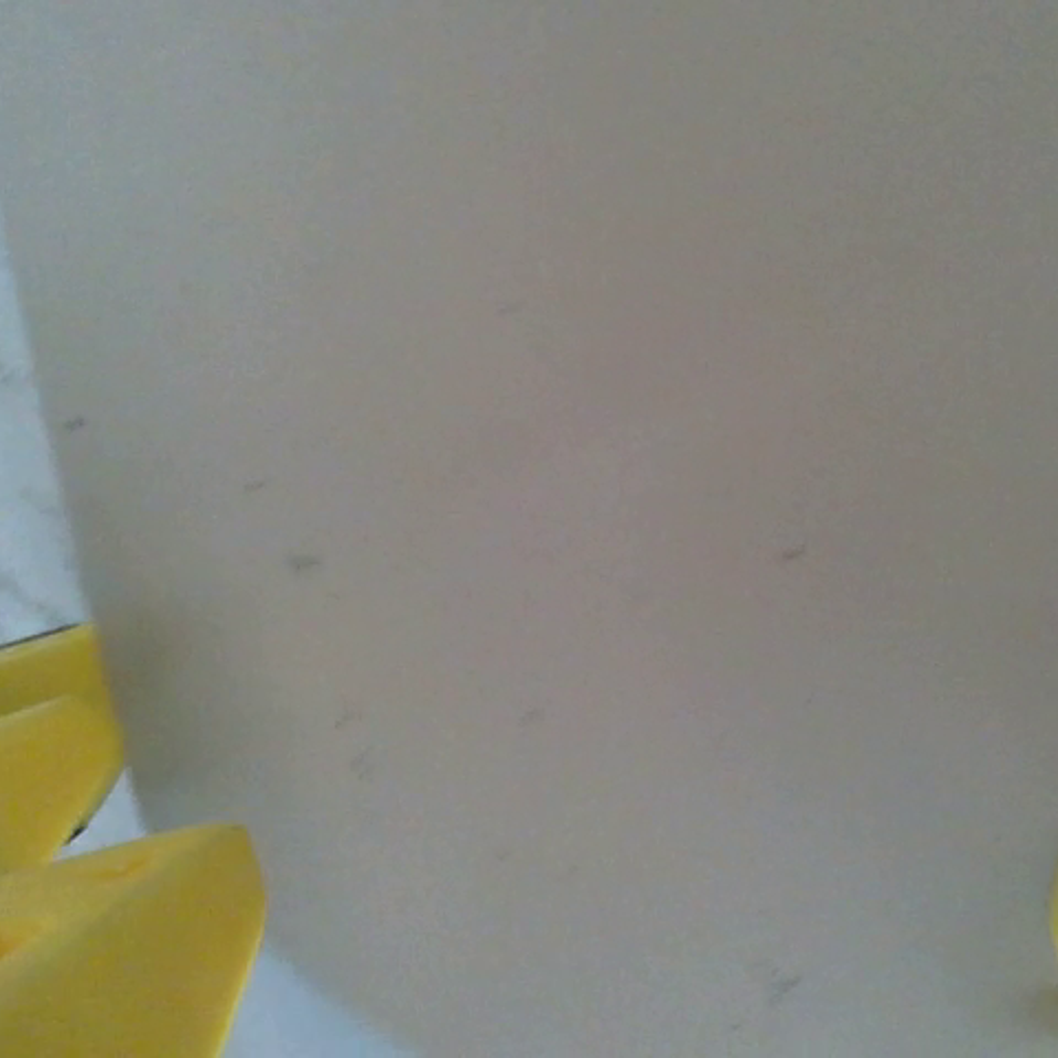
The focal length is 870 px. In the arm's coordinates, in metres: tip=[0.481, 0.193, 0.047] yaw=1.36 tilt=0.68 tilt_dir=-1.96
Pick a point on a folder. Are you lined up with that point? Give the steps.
Folder: at (653, 441)
Where the gripper would land if it went straight down: (782, 767)
Gap right in the image ≈ -0.020 m
Gap up in the image ≈ 0.040 m
Image right, in the arm's axes = (cos(yaw), sin(yaw)) = (cos(1.36), sin(1.36)) = (0.209, 0.978)
Image up, in the arm's axes = (-sin(yaw), cos(yaw)) = (-0.978, 0.209)
Move = gap right × image right + gap up × image up = -0.020 × (0.209, 0.978) + 0.040 × (-0.978, 0.209) = (-0.043, -0.011) m
New position = tip + move = (0.481, 0.193) + (-0.043, -0.011) = (0.438, 0.182) m
Distance to move = √((-0.043)² + (-0.011)²) = 0.044 m
Lined up (within 0.02 m)? 0.044 ≥ 0.02, so no
